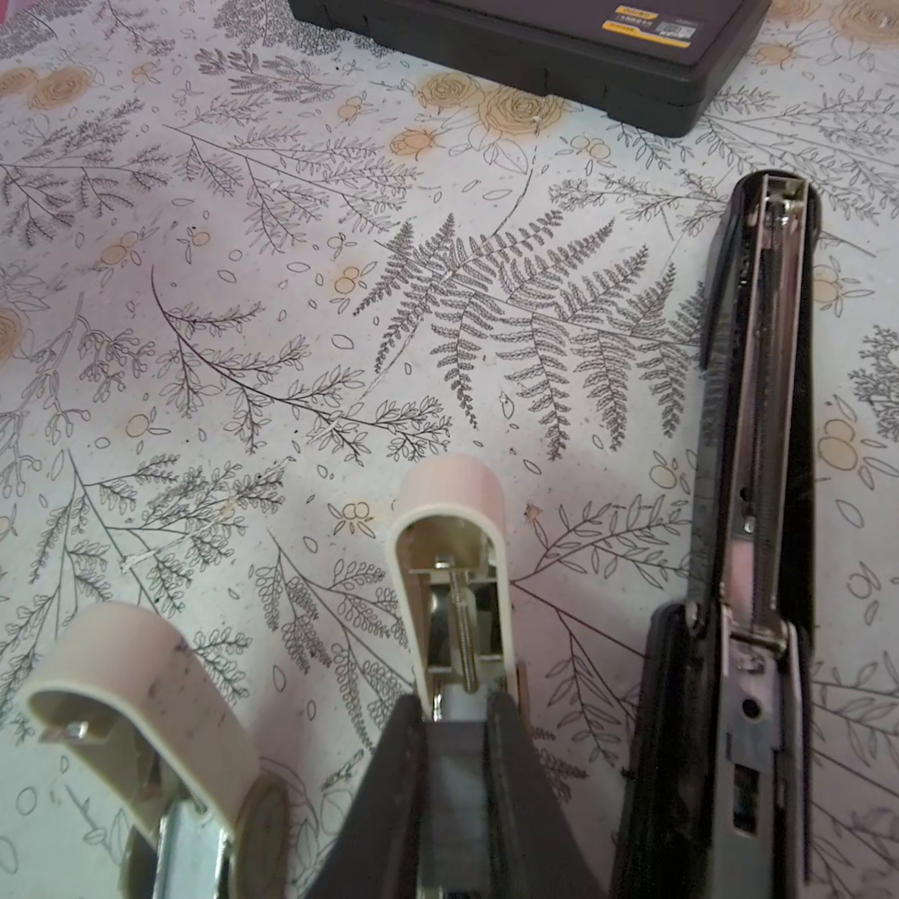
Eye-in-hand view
[INFO] the black case near (535,45) lateral offset from jaws: right 1.6 in
[INFO] the black case near (535,45) approach depth from fingertips: 8.4 in
